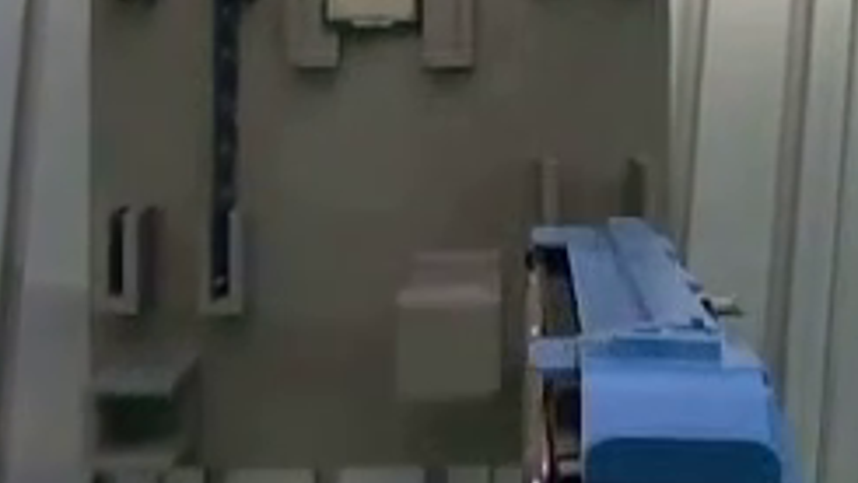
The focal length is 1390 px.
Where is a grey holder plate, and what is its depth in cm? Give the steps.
Pixel: (372, 162)
Edges: (92, 164), (667, 164)
Size in the image = 667 - 92 = 575 px
Real size ~ 20.5 cm
Distance from the camera = focal length * real size / size in the image = 1390 * 20.5 / 575 = 49.6 cm
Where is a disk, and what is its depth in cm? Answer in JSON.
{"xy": [653, 407], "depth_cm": 12.9}
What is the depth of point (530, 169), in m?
0.500
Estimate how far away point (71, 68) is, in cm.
50.4
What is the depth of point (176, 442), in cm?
47.0
